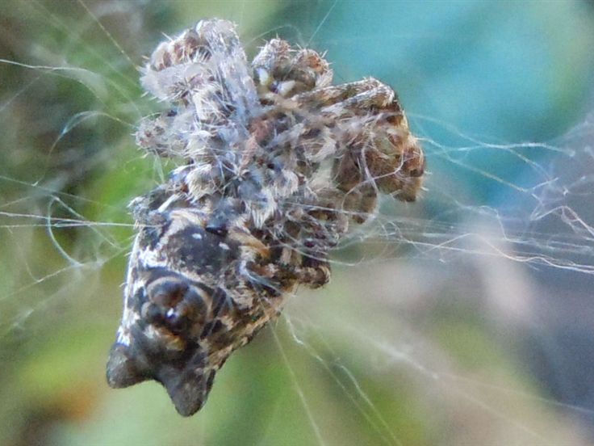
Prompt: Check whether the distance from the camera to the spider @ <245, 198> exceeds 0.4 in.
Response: Yes.

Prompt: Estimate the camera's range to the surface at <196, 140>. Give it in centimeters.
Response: 2 cm.

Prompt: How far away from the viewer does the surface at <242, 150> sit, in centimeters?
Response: 2 cm.

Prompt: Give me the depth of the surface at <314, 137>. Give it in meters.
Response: 0.02 m.

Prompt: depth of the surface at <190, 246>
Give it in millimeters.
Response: 22 mm.

